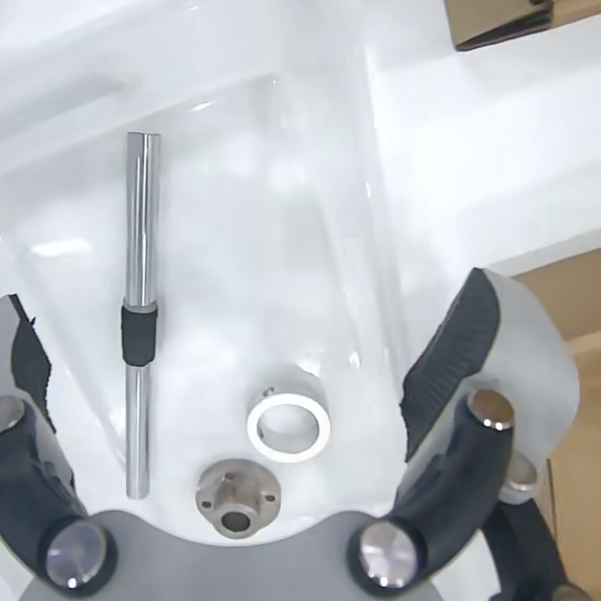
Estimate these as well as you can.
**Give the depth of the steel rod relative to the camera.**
8.9 inches

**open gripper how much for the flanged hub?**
1.8 inches

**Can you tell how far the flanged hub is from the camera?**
10.1 inches

